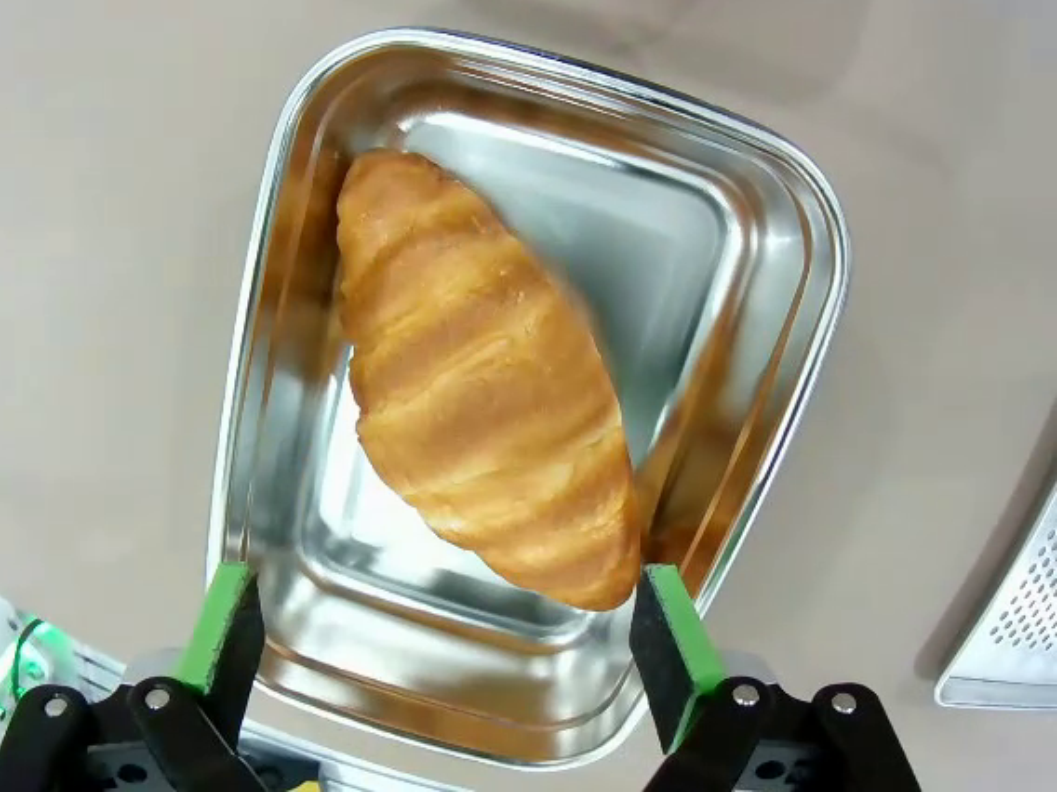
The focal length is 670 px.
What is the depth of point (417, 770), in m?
0.264
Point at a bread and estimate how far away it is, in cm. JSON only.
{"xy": [484, 393], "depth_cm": 15.9}
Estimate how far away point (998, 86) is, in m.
0.148
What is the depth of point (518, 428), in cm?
16.0
